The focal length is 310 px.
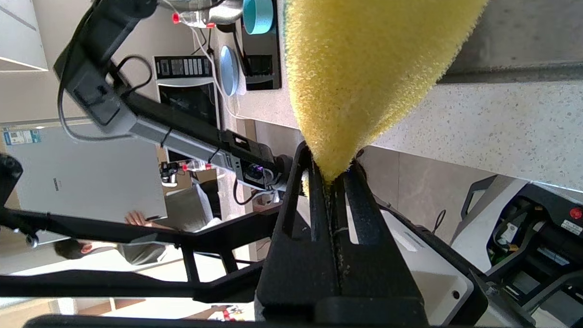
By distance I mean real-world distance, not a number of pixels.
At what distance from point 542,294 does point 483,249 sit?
278 millimetres

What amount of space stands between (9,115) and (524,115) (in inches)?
82.42

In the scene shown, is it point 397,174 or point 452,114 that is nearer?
point 452,114

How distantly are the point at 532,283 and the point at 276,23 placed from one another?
3.453 ft

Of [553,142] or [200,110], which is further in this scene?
[200,110]

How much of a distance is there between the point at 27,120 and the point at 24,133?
0.116 meters

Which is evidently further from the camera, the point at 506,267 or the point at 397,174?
the point at 397,174

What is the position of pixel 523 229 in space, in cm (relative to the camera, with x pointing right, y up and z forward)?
(74.4, -21.1, 97.5)

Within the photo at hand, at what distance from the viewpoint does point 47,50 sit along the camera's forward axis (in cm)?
157.3

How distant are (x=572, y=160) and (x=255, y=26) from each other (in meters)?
0.754

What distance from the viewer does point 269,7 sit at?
2.737ft

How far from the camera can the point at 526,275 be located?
3.006 feet

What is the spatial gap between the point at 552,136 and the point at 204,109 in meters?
1.516

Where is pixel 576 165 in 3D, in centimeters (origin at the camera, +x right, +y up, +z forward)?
(27.0, -0.2, 28.6)

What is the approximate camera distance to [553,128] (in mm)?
299

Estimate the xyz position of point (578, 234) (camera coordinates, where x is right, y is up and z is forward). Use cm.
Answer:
(78.9, -19.3, 83.3)

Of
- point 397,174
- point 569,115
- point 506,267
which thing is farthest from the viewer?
point 397,174

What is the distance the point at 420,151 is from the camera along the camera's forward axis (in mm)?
455

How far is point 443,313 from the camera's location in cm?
44.3

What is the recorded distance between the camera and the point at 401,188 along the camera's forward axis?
178.9 centimetres

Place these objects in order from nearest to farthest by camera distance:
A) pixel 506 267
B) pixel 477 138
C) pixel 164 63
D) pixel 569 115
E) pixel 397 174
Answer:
pixel 569 115
pixel 477 138
pixel 506 267
pixel 164 63
pixel 397 174

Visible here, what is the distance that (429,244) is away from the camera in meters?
0.498

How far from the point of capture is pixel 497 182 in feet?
3.333
